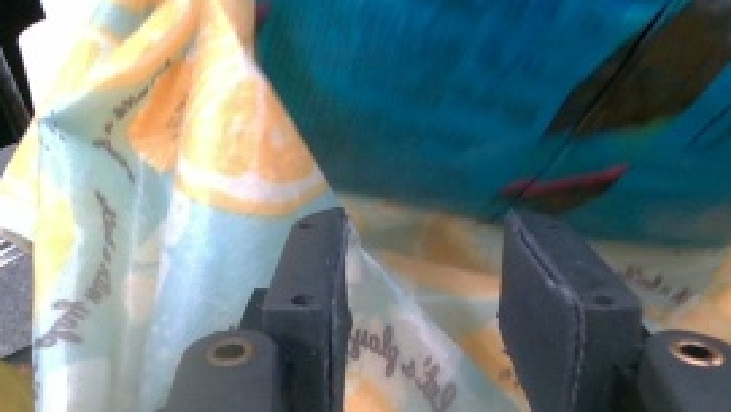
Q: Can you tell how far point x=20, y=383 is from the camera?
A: Judging by eye, point x=20, y=383 is 13.2 inches from the camera.
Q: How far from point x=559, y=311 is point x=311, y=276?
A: Straight-line distance, point x=311, y=276 to point x=559, y=311: 1.3 inches.
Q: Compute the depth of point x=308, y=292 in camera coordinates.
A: In this image, the depth of point x=308, y=292 is roughly 3.0 inches.
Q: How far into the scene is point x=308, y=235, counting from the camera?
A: In this image, the depth of point x=308, y=235 is roughly 3.8 inches.
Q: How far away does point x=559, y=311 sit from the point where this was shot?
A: From where the picture was taken, point x=559, y=311 is about 3.1 inches away.
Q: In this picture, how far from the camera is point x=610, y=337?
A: The range from the camera to point x=610, y=337 is 2.9 inches.
